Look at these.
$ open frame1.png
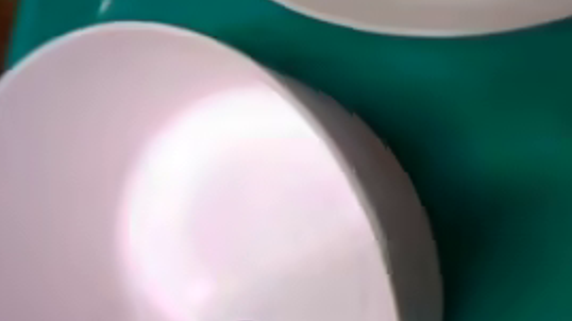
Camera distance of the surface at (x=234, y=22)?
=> Approximately 19 cm.
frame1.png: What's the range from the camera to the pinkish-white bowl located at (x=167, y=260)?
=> Approximately 20 cm.
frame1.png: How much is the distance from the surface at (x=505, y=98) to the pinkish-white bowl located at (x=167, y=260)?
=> Approximately 10 cm.
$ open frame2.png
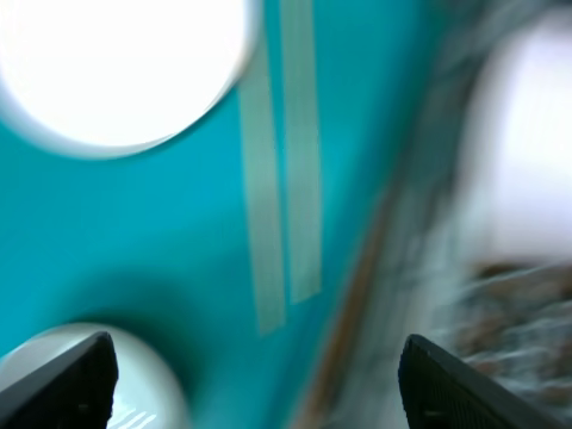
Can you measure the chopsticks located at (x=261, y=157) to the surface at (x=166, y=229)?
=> Approximately 8 cm.
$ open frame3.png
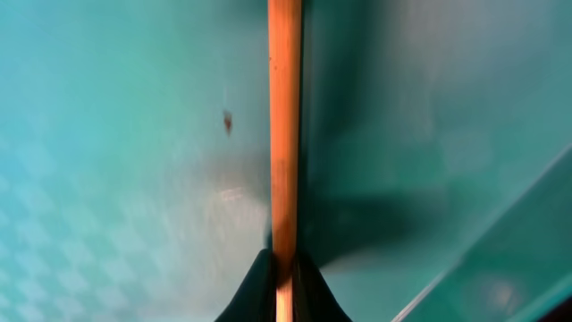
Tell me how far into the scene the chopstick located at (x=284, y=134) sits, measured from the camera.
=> Approximately 8 cm.
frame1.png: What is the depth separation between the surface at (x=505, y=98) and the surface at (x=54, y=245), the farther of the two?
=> Approximately 4 cm.
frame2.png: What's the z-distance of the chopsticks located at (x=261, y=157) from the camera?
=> Approximately 27 cm.
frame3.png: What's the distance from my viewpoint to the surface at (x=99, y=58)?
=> Approximately 8 cm.
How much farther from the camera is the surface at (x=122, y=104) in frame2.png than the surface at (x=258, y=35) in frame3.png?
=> 20 cm.
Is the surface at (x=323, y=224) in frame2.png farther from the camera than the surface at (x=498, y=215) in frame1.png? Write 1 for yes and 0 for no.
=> 1
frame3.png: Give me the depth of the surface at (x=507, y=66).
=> Approximately 6 cm.
